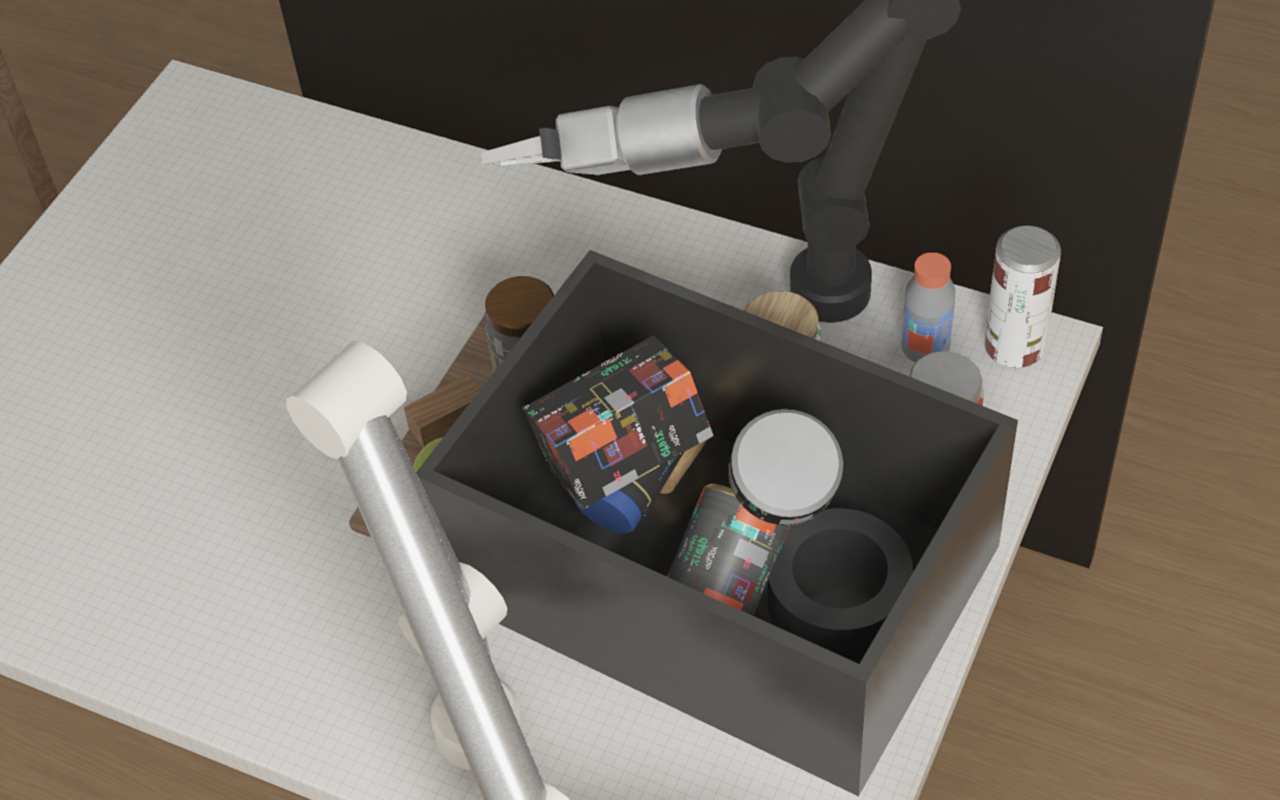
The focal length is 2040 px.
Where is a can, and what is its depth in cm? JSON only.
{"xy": [1021, 296], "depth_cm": 171.8}
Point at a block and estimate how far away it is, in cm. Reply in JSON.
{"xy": [440, 409], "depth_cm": 176.4}
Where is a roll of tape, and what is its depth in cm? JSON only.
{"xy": [838, 545], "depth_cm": 165.8}
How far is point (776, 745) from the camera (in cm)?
155.7
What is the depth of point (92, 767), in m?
2.358
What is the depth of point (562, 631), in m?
1.607
